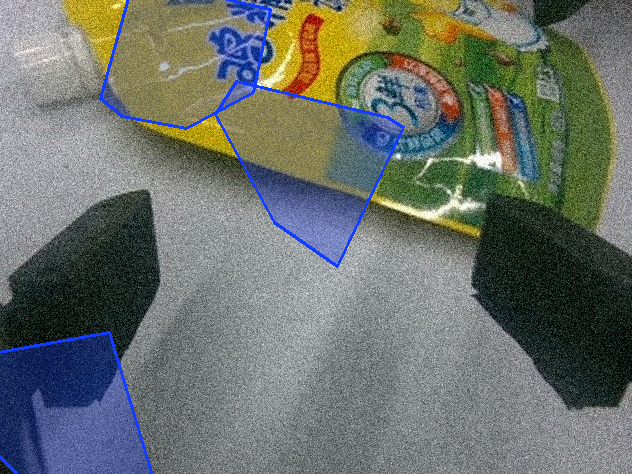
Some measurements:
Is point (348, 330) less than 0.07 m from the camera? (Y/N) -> N.
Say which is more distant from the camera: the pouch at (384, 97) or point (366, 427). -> The pouch at (384, 97).
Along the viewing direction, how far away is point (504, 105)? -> 0.152 m.
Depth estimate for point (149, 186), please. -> 0.131 m.
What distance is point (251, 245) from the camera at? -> 0.129 m.
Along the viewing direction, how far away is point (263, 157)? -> 0.129 m.
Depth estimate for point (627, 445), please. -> 0.124 m.
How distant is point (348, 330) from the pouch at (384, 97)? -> 0.076 m.
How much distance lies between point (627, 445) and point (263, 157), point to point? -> 0.132 m.
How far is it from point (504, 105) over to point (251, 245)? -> 0.100 m.
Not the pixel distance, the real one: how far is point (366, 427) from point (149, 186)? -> 0.094 m.
